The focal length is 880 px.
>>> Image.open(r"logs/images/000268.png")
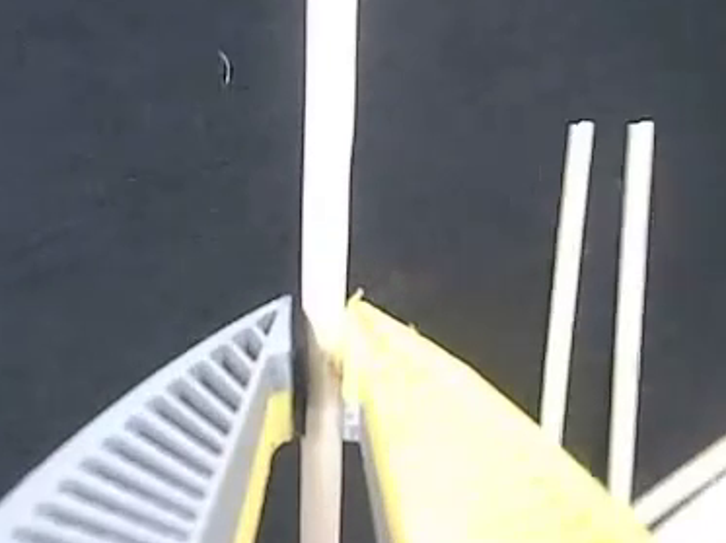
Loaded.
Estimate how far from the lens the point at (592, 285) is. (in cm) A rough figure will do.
32
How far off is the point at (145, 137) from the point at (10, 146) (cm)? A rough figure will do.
4
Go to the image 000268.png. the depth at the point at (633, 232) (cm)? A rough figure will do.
33
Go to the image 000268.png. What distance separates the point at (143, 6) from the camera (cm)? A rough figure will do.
30
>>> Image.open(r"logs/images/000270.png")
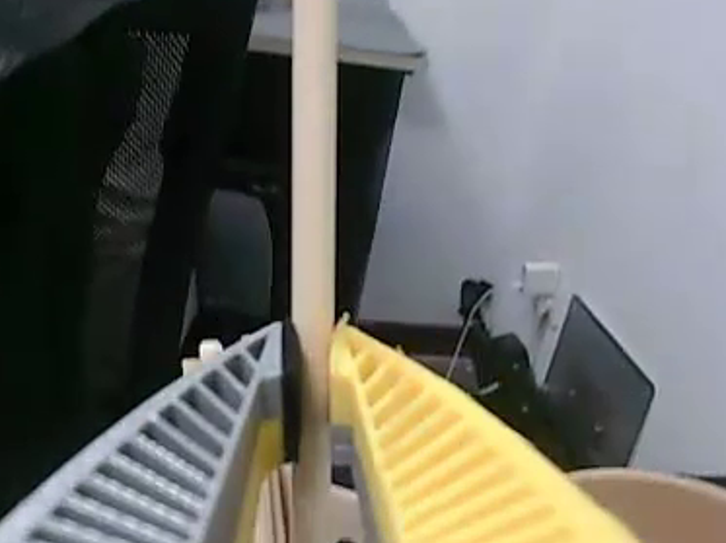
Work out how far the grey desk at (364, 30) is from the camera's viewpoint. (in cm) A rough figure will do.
145
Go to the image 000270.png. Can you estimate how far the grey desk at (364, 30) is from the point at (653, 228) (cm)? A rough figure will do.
58
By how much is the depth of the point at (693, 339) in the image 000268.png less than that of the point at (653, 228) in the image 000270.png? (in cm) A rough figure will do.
88
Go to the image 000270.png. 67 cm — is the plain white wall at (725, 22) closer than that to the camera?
no
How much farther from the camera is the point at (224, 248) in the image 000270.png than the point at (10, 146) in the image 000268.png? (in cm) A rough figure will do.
52
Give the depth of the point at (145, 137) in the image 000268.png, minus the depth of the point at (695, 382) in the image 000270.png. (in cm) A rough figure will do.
-83
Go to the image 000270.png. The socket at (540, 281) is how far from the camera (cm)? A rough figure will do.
150
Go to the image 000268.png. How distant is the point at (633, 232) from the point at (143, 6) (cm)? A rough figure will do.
19
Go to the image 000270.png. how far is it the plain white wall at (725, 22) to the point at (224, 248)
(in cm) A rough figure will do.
69
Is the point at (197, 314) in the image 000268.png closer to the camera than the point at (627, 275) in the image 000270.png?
yes
